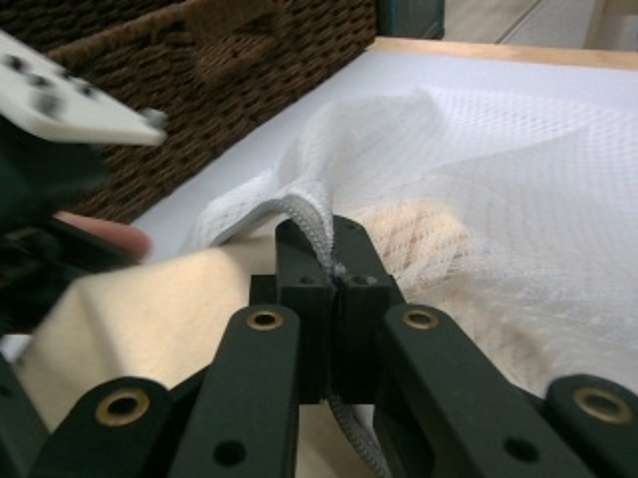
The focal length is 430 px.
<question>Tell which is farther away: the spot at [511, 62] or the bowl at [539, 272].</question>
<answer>no bowl in view</answer>
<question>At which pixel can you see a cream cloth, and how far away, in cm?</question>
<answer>[170, 307], 12.0 cm</answer>
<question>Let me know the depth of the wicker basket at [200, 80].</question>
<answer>30.2 cm</answer>
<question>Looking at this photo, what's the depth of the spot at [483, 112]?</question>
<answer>27.5 cm</answer>
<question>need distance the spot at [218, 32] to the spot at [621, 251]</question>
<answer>27.2 cm</answer>
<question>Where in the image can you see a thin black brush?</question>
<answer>no thin black brush in this image</answer>
